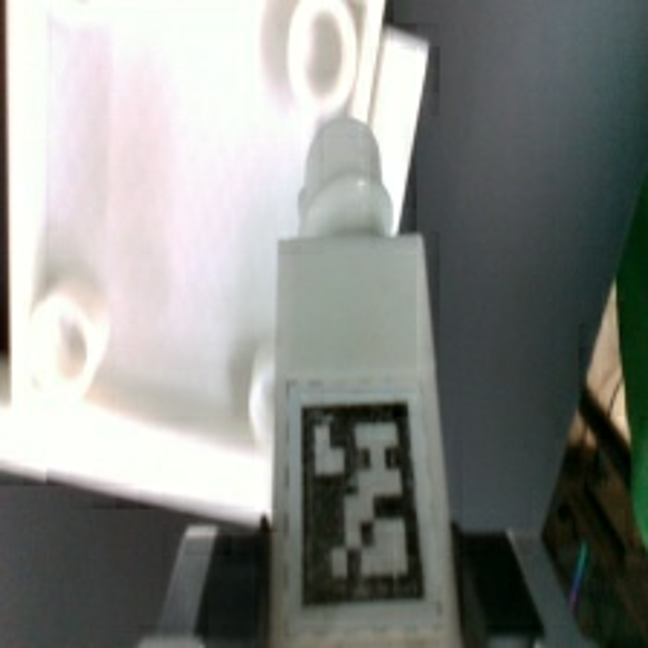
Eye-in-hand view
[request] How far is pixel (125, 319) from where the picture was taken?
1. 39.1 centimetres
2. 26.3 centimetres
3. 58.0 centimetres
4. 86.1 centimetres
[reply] 2
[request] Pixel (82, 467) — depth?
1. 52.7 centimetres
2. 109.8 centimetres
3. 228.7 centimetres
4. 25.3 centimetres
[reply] 4
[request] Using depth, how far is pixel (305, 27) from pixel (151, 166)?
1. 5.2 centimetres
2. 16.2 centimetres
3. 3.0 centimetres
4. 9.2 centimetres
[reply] 4
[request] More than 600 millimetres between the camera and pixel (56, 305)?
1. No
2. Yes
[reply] 1
